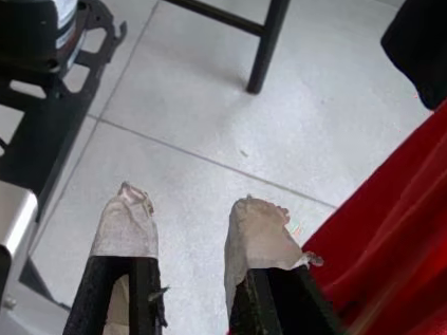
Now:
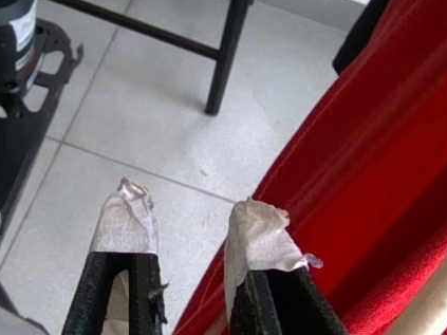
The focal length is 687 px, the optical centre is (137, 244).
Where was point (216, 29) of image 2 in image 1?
[261, 4]
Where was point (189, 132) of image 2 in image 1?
[230, 111]
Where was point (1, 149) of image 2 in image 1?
[39, 131]
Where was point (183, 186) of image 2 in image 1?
[222, 167]
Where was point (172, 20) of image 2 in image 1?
out of view
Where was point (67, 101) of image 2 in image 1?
[107, 80]
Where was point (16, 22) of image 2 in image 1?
out of view
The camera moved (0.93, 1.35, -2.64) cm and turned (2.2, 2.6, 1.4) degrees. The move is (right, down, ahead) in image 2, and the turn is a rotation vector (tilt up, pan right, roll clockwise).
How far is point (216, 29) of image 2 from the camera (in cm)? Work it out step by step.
Same point in image 1: (261, 4)
Lens distortion: small
Corrected for the turn = (261, 4) rotated by (-2.2, -2.6, -1.4) degrees = (222, 32)
Disparity in x = 222 - 216 = 6 px, too small to triangulate
Estimated depth ≈ 152.4 cm
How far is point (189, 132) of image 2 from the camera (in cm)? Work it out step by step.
Same point in image 1: (230, 111)
Lens distortion: small
Corrected for the turn = (230, 111) rotated by (-2.2, -2.6, -1.4) degrees = (195, 137)
Disparity in x = 195 - 189 = 6 px, too small to triangulate
Estimated depth ≈ 133.5 cm
